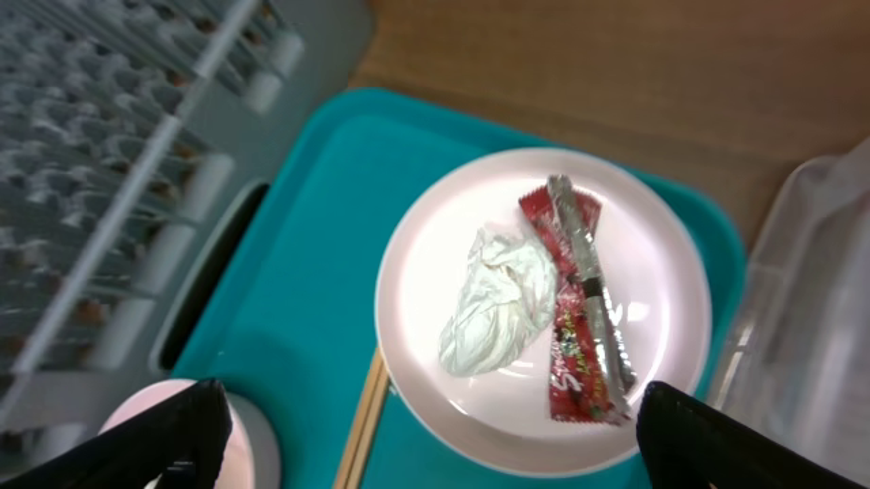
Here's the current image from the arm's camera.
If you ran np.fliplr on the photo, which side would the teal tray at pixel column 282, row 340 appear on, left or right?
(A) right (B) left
(A)
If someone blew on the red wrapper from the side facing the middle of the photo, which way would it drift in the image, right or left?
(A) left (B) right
(B)
